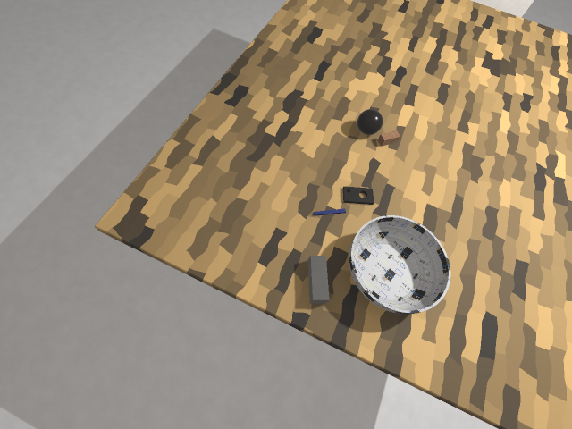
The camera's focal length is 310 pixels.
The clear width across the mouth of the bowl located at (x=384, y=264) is 7.6 inches.
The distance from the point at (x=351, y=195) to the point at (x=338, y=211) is 2.2 inches.
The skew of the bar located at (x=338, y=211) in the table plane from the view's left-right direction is 9 deg.
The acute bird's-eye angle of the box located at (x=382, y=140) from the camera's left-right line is 21 deg.
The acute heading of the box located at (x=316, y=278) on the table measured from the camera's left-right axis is 89 deg.
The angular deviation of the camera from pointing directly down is 28 deg.
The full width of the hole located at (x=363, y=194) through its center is 0.8 inches.
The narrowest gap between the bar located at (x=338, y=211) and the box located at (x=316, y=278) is 4.3 inches.
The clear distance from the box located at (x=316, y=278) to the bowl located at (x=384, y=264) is 1.8 inches.
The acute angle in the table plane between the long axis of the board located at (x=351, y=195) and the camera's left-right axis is 2 deg.
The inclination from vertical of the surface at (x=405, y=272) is 90 deg.
